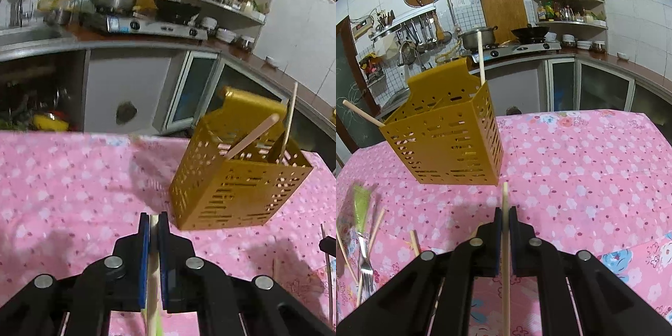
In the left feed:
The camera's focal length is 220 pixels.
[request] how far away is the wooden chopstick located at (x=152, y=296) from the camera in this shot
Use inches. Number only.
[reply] 4.0
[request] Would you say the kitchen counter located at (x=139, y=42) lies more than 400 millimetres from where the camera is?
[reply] Yes
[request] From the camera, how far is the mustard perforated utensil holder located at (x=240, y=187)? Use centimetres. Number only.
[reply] 23.7
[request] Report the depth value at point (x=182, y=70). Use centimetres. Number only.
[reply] 121.5
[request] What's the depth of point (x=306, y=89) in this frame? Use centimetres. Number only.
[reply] 136.9
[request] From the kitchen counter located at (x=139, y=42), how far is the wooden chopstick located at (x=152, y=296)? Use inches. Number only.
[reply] 39.7
